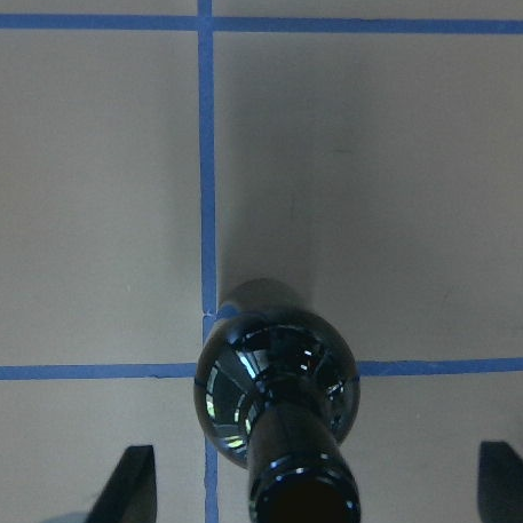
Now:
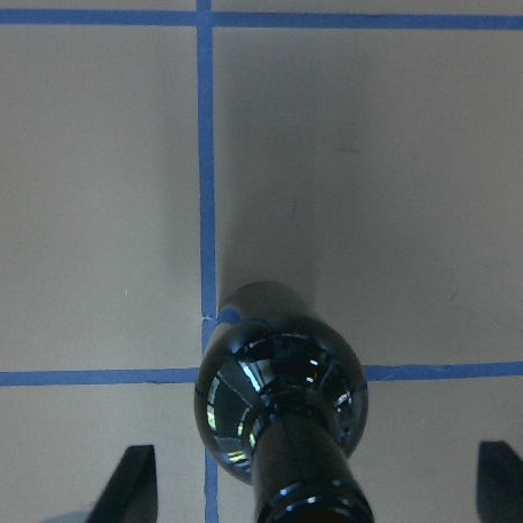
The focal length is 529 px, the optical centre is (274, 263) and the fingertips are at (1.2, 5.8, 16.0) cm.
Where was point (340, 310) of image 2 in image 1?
[337, 307]
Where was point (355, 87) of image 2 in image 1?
[353, 90]
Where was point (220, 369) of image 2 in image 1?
[218, 359]
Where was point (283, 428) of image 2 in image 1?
[276, 411]
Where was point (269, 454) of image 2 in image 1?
[262, 434]
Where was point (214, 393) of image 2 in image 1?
[213, 382]
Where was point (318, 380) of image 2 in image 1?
[312, 369]
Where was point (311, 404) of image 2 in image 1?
[304, 391]
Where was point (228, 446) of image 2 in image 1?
[226, 433]
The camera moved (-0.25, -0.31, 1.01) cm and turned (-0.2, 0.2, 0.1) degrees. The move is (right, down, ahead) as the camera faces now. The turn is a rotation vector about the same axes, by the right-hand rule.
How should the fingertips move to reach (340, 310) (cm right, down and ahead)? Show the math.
In image 1: (337, 307)
Lens distortion: small
Without the rotation = (337, 307) rotated by (0.2, -0.2, -0.1) degrees = (335, 305)
Disparity in x = 335 − 340 = -5 px, too small to triangulate
Depth by eye ≈ 37.0 cm
Right of the camera = (x − centre x) × depth / focal length = (340 − 274) × 37.0 / 529 = 4.6 cm
Down from the camera = (y − centre y) × depth / focal length = (310 − 263) × 37.0 / 529 = 3.3 cm
From the fingertips = (right, down, depth) − fingertips = (4.6, 3.3, 37.0) − (1.2, 5.8, 16.0) = (3.4, -2.5, 21.0) cm
Is that point where the fingertips would close? no
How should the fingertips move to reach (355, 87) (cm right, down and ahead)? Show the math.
In image 1: (353, 90)
Lens distortion: small
Without the rotation = (353, 90) rotated by (0.2, -0.2, -0.1) degrees = (351, 88)
Disparity in x = 351 − 355 = -4 px, too small to triangulate
Depth by eye ≈ 35.8 cm
Right of the camera = (x − centre x) × depth / focal length = (355 − 274) × 35.8 / 529 = 5.5 cm
Down from the camera = (y − centre y) × depth / focal length = (87 − 263) × 35.8 / 529 = -11.9 cm
From the fingertips = (right, down, depth) − fingertips = (5.5, -11.9, 35.8) − (1.2, 5.8, 16.0) = (4.3, -17.7, 19.8) cm
Is that point where the fingertips would close? no
